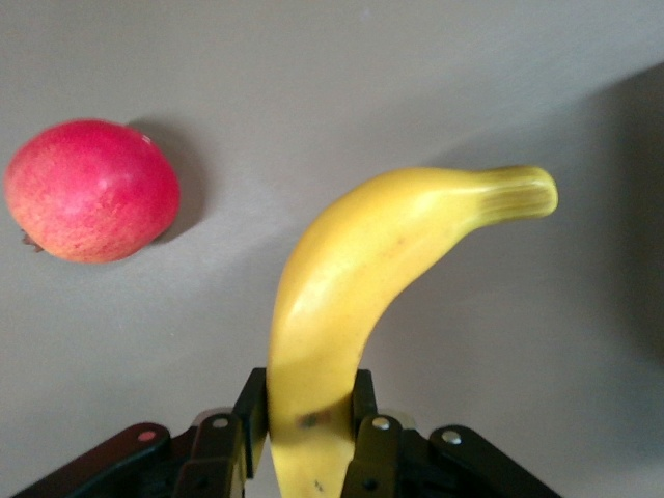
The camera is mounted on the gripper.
### How far off is the plain red round fruit from whoever took this picture?
a. 7.3 inches
b. 14.0 inches
a.

### What's the grasp width for the plain red round fruit?
a. 11.6 inches
b. 2.9 inches
c. 5.8 inches
d. 1.5 inches
b.

### Please tell me the depth of the yellow banana as seen from the camera.
a. 4.9 inches
b. 2.6 inches
a.

